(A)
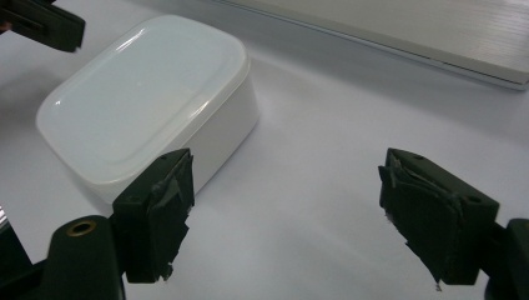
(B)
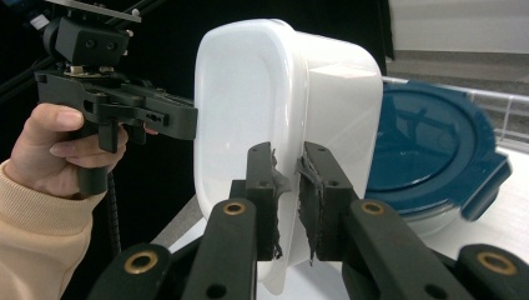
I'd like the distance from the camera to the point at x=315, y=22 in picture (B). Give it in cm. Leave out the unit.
142.4
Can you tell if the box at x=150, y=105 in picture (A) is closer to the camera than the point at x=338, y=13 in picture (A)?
Yes
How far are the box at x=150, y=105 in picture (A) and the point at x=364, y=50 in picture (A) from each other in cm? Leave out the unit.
18.5
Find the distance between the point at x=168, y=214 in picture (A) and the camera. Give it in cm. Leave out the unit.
7.5
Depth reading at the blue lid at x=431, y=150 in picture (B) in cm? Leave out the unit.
20.4
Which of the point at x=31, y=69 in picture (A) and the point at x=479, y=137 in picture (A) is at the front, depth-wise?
point at x=479, y=137 in picture (A)
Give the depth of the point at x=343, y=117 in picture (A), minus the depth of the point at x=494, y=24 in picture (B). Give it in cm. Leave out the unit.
-119.8
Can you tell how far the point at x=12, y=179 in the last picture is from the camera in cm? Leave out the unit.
24.4
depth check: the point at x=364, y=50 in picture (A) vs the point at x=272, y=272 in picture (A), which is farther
point at x=364, y=50 in picture (A)
